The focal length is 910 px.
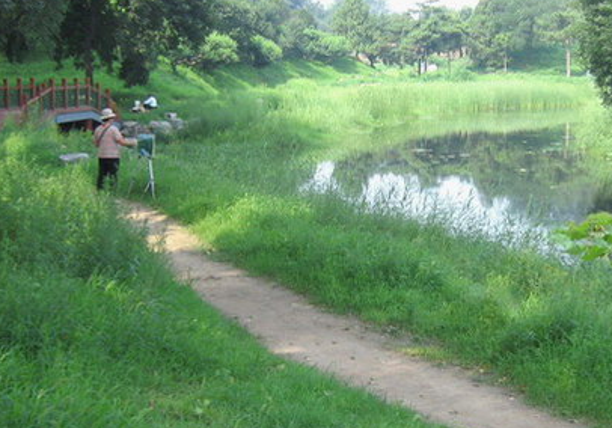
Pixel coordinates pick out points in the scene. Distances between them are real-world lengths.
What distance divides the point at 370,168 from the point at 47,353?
2079 centimetres

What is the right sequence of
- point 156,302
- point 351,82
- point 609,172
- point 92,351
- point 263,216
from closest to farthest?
1. point 92,351
2. point 156,302
3. point 263,216
4. point 609,172
5. point 351,82

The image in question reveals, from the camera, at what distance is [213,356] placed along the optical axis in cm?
664

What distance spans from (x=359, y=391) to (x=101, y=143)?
8.71 metres

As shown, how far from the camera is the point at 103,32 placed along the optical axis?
103 feet

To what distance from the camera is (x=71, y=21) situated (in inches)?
1238

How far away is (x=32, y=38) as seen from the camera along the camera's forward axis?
26866mm

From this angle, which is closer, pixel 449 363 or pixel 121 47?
pixel 449 363

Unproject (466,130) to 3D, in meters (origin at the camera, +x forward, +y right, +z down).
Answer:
(37.79, 6.75, -3.51)

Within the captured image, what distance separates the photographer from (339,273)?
32.1 feet

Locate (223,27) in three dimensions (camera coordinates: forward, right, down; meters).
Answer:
(54.75, -4.90, -11.19)

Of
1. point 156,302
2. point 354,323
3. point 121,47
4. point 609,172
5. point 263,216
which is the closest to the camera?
point 156,302

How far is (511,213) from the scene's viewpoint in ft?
60.7

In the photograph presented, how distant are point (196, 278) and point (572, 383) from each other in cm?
485

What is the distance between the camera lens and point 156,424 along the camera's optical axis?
4517mm

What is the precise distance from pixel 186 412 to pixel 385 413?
1.35 metres

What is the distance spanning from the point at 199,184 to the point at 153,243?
4.87 m

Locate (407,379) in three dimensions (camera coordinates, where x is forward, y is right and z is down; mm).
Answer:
(7180, 801, 1287)

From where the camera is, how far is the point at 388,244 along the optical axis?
10.3 metres

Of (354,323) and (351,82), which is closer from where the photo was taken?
(354,323)

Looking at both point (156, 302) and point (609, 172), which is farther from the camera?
point (609, 172)

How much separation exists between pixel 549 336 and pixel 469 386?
0.84 metres

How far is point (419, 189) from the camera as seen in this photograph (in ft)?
70.7
